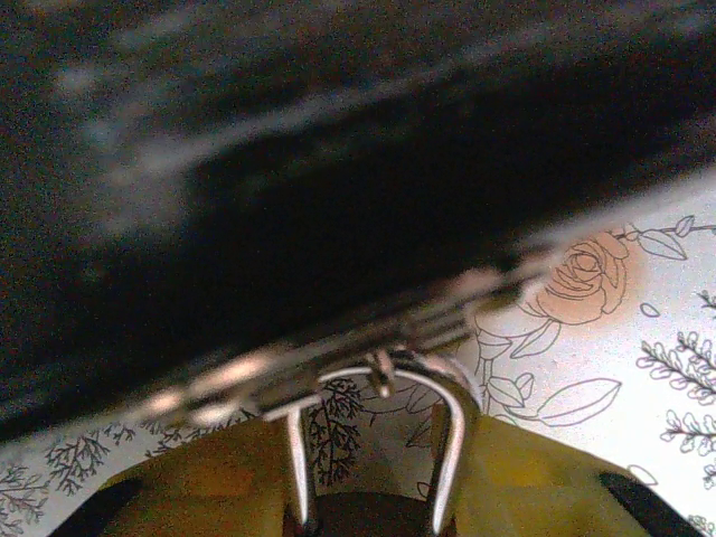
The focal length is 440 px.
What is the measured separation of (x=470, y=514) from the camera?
0.202 ft

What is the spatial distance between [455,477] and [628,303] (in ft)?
0.208

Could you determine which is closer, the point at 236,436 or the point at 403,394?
the point at 236,436

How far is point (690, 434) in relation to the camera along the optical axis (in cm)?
9.7

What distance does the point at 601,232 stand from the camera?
103 millimetres

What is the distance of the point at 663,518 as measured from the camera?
0.176 feet

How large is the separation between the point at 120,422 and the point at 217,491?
0.037 metres

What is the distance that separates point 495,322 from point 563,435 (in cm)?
2.9

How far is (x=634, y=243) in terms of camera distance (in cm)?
10.3

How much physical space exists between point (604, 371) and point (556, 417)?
0.61 inches

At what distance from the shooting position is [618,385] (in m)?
0.099

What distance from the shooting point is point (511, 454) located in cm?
7.0

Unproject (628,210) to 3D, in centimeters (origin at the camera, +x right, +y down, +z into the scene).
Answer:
(6.3, -1.4, 10.3)

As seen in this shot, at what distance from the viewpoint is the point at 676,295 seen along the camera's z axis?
102mm

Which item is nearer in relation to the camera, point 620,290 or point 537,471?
point 537,471

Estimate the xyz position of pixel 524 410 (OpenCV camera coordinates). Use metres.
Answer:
(0.037, 0.032, 0.098)

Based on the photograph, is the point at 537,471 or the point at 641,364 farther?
the point at 641,364
